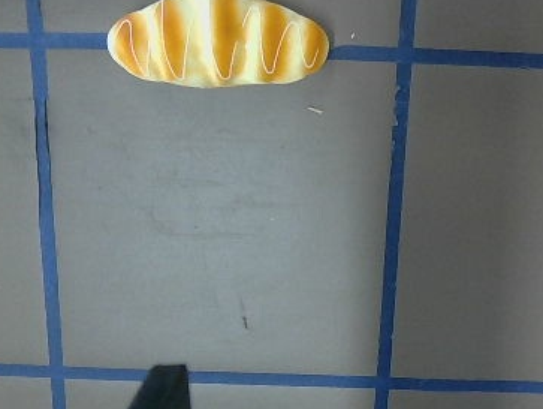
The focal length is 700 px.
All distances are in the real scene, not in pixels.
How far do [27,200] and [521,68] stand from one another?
342mm

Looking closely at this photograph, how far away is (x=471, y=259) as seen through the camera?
0.477 m

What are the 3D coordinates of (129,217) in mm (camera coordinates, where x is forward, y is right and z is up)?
(493, -96, -9)

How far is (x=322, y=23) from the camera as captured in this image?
446 mm

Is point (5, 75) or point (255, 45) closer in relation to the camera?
point (255, 45)

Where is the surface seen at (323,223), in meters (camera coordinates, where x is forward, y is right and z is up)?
(0.481, 0.036, -0.013)

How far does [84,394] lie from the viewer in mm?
534

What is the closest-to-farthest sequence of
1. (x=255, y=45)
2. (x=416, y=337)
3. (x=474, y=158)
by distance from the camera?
1. (x=255, y=45)
2. (x=474, y=158)
3. (x=416, y=337)

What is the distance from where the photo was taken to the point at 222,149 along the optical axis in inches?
18.67

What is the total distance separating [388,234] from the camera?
0.478m

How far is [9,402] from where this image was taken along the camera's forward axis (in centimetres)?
54.1

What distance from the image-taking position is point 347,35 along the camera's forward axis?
0.446 meters

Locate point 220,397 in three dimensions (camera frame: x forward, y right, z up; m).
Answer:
(0.523, -0.037, -0.142)

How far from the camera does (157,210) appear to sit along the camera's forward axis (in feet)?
1.608

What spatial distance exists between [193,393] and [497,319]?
8.98 inches

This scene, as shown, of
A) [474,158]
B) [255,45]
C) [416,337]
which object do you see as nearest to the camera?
[255,45]

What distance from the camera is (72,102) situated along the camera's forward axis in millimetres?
476

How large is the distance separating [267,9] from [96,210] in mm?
182

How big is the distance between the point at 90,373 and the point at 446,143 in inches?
12.02

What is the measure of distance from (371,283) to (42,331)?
9.39 inches

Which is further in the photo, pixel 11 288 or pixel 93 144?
pixel 11 288

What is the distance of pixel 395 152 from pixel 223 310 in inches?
6.54
